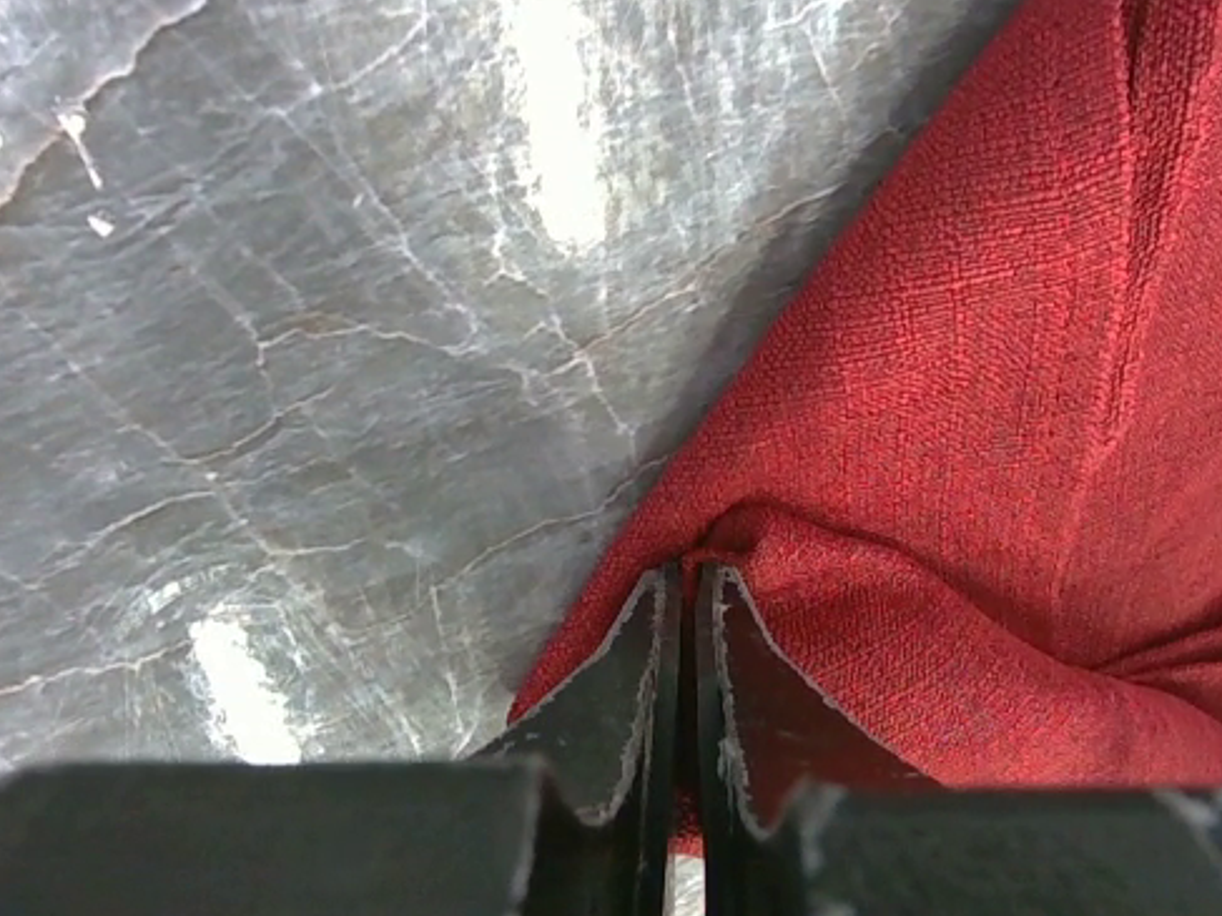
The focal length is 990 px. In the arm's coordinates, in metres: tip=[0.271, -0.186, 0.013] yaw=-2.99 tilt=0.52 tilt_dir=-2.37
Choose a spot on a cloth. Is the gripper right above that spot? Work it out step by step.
Cloth: pixel (1097, 473)
Where the gripper would land: (675, 566)
Error right in the image ≈ 0.082 m
Error up in the image ≈ -0.003 m
Image right, in the arm's axes = (cos(yaw), sin(yaw)) = (cos(-2.99), sin(-2.99)) = (-0.989, -0.151)
Image up, in the arm's axes = (-sin(yaw), cos(yaw)) = (0.151, -0.989)
Move = error right × image right + error up × image up = 0.082 × (-0.989, -0.151) + (-0.003) × (0.151, -0.989) = (-0.082, -0.009) m
Target = tip + move = (0.271, -0.186) + (-0.082, -0.009) = (0.189, -0.195) m
Length of the move = √((-0.082)² + (-0.009)²) = 0.082 m
Lined up (within 0.02 m)? 0.082 ≥ 0.02, so no
